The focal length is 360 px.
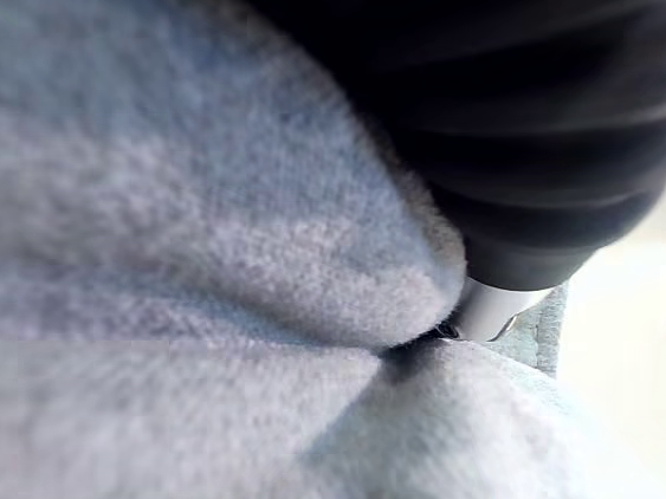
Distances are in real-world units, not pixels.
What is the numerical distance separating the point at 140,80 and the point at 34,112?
0.035 ft

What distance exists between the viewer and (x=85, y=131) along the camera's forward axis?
0.127 feet

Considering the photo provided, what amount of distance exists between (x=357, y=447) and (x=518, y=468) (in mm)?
30

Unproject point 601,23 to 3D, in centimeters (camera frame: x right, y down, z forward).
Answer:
(3.1, -2.6, 4.2)

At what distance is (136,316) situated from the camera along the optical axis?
1.79 inches

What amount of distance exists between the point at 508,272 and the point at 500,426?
0.036 m

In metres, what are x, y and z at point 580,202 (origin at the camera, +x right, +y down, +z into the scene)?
(0.051, -0.010, 0.074)

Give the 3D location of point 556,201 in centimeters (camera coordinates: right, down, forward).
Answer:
(4.7, -1.0, 7.6)

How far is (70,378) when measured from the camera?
4.0 cm

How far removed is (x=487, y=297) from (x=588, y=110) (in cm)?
6.2

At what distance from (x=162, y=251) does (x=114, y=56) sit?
2.2 cm

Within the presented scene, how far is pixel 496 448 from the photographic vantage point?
0.065 metres

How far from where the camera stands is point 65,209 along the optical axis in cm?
3.8

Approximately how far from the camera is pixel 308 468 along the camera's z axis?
0.053 meters

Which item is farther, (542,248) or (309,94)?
(542,248)

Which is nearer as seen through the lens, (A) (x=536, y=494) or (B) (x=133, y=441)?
(B) (x=133, y=441)

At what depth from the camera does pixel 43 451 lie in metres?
0.034

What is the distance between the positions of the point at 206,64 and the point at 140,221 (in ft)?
0.067

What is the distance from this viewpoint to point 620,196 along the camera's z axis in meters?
0.064

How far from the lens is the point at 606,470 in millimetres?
82
